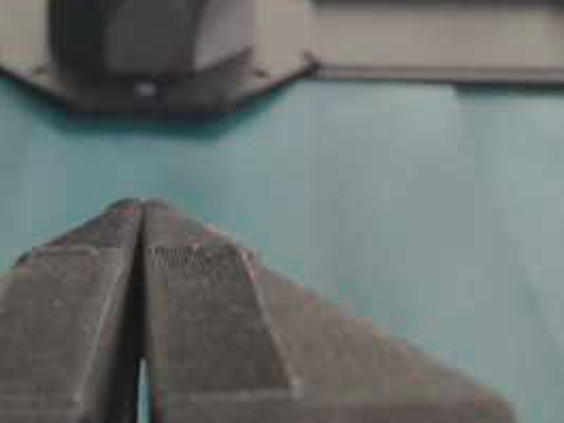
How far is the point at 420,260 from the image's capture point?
62.7 centimetres

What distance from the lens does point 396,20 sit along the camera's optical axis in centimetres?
85.6

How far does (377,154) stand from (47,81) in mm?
183

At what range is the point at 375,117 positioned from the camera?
74.2 centimetres

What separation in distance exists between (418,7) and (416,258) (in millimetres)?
291

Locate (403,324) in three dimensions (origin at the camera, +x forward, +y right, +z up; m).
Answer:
(0.585, 0.051, -0.048)

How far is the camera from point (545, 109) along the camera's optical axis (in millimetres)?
767

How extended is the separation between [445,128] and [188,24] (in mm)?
149

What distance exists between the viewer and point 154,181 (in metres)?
0.67

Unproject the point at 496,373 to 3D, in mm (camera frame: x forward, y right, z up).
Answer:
(563, 87, -66)

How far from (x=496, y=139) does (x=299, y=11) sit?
6.48 inches

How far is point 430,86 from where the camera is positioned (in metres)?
0.78

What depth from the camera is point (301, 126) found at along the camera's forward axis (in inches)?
28.73

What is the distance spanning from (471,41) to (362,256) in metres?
0.25

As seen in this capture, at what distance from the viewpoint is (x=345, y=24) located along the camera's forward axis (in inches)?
33.29

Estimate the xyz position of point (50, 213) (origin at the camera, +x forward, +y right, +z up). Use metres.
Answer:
(0.640, -0.110, -0.001)

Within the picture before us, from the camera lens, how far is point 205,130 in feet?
2.36

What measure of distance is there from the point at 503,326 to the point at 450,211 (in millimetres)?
91
